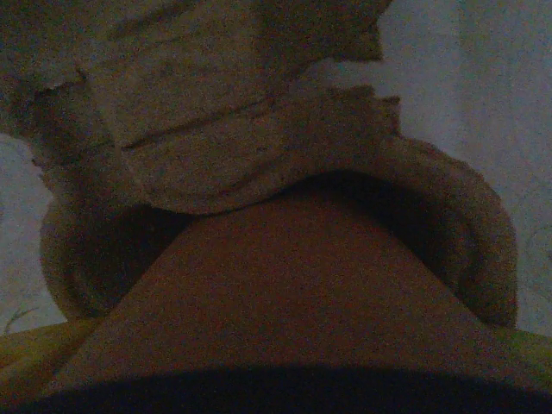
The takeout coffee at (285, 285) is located 0.039 meters from the end effector's fingertips.
